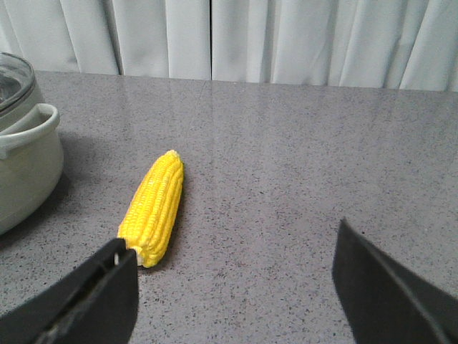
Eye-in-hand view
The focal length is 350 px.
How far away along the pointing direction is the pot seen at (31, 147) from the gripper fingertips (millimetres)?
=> 238 millimetres
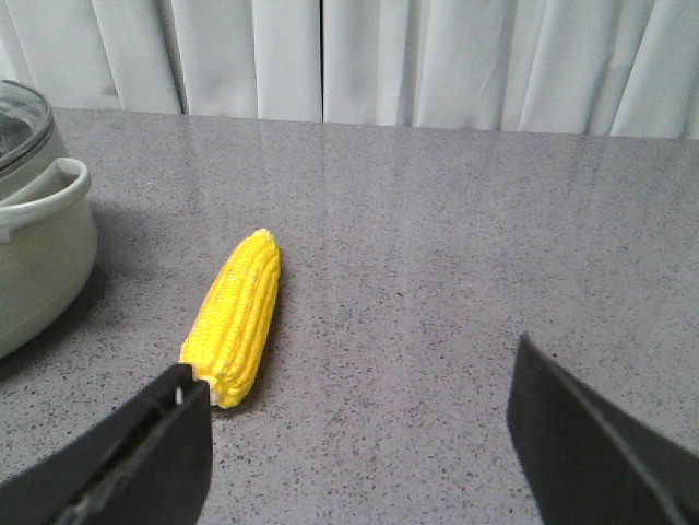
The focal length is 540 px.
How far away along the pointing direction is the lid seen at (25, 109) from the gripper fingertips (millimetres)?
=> 332 millimetres
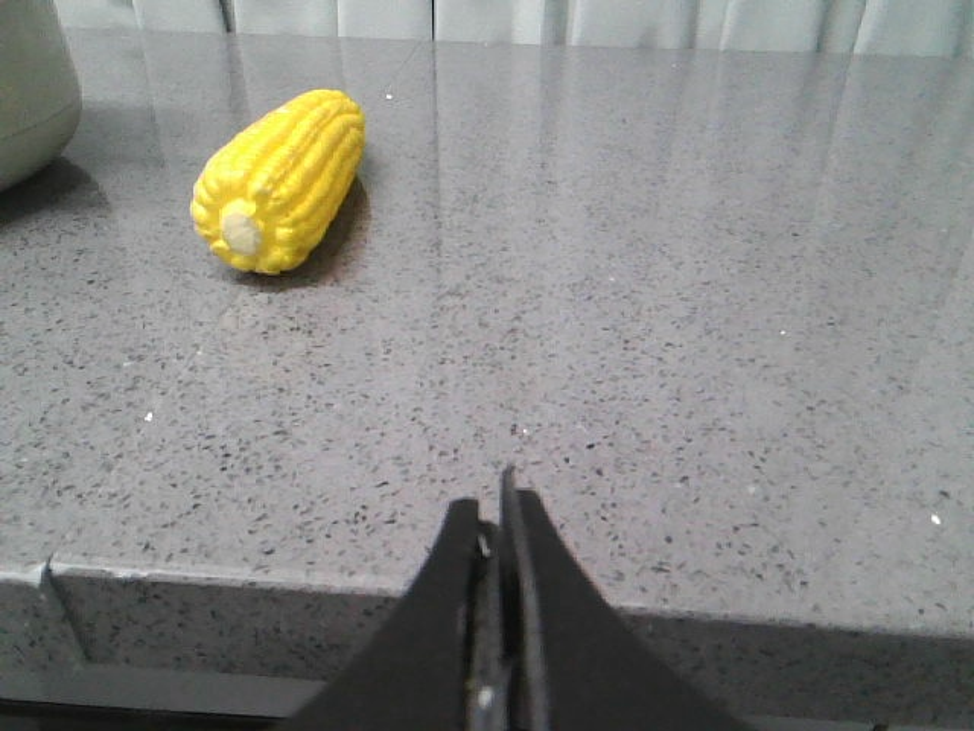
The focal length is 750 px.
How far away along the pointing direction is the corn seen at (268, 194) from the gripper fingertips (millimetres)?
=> 182 millimetres
